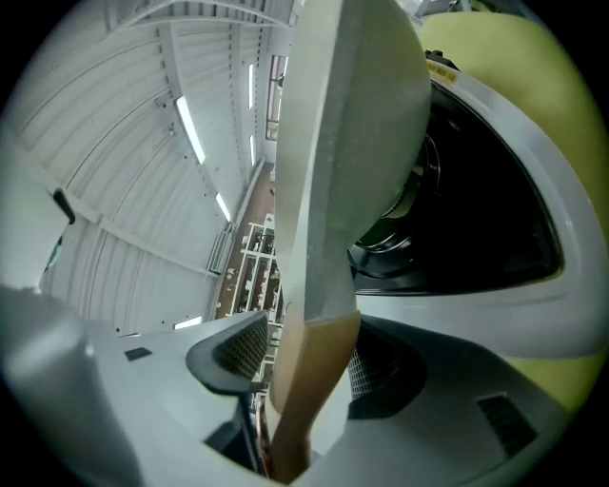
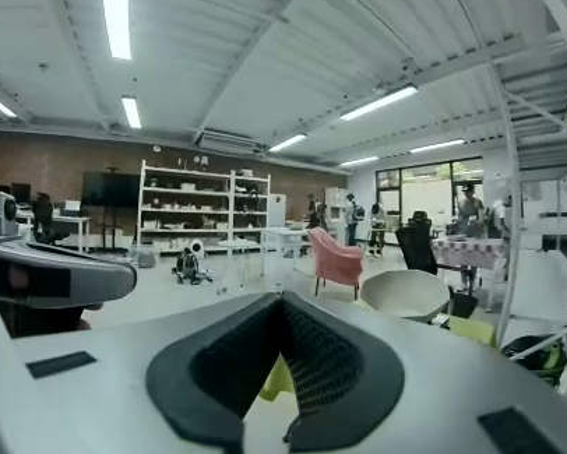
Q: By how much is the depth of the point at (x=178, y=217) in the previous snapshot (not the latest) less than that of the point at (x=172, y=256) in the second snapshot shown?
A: 7.0 ft
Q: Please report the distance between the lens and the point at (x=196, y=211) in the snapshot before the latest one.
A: 8.4 ft
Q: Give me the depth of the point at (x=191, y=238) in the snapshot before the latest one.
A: 8.6 ft
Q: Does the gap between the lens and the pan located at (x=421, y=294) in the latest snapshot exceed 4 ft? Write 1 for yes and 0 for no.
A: 0
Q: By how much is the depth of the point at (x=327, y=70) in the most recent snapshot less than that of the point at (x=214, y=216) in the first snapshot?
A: 3.5 ft
